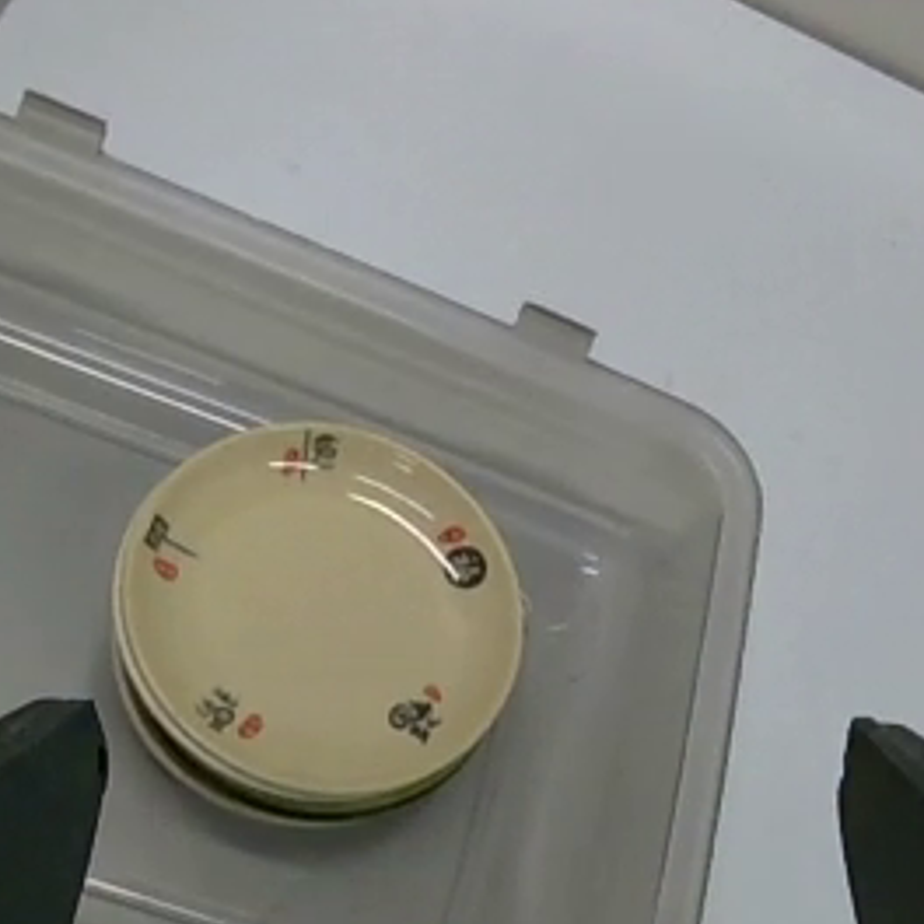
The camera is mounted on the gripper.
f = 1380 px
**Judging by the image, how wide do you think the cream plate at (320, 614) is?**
15.3 cm

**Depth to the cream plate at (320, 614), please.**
52.4 cm

